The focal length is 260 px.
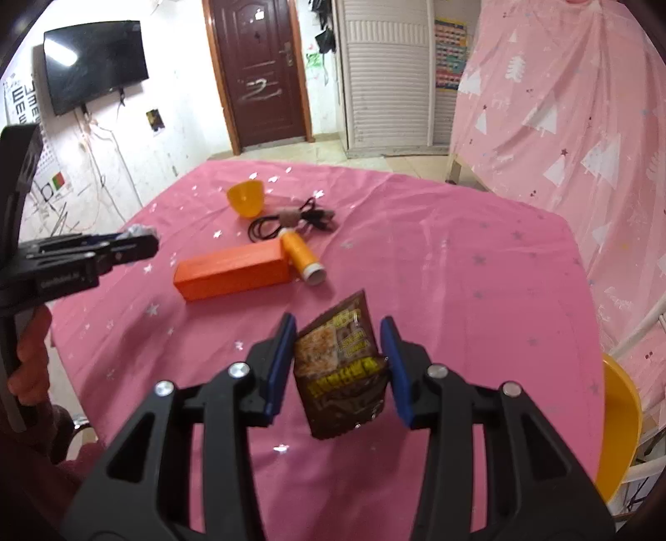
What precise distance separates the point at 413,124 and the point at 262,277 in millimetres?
2228

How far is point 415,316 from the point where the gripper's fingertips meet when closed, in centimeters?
5.8

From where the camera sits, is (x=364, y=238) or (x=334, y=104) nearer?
(x=364, y=238)

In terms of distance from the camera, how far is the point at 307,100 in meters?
2.196

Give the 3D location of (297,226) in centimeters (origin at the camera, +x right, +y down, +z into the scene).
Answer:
(-3.7, -3.3, 23.5)

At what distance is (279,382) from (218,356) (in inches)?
3.51

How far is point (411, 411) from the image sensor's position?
0.064 m

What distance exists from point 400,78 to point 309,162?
108.2 centimetres

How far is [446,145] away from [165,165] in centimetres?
246.4

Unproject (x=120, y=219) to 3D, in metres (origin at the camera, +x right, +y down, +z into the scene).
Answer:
(-1.314, -0.259, 1.120)

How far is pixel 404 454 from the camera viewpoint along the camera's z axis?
99 mm

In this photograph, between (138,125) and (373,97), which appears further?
(373,97)

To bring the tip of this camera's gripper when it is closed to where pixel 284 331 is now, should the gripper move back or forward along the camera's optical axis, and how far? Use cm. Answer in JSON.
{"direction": "back", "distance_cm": 2.6}

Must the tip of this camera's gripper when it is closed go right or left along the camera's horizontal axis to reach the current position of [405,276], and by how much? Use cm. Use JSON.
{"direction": "right", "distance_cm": 4.9}

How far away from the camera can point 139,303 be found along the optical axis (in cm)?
18.1

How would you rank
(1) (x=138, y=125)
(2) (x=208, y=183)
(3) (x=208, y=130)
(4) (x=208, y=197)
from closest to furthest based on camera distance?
(4) (x=208, y=197) < (2) (x=208, y=183) < (1) (x=138, y=125) < (3) (x=208, y=130)

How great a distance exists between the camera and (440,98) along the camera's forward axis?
175.1cm

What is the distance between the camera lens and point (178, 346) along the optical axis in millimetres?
150

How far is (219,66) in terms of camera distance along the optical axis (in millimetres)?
1797

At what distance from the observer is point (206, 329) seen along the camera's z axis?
16.1 cm

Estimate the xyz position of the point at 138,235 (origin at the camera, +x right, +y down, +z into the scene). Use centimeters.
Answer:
(-14.9, -2.0, 14.8)

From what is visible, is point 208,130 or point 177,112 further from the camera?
point 208,130

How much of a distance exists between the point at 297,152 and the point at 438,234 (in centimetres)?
243.2

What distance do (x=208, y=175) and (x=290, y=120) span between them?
8.046 ft

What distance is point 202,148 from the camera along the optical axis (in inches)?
90.59

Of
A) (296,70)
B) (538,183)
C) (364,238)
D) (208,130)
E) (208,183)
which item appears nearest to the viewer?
(364,238)

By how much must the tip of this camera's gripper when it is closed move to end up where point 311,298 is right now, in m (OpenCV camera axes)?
(-0.019, -0.012, 0.048)
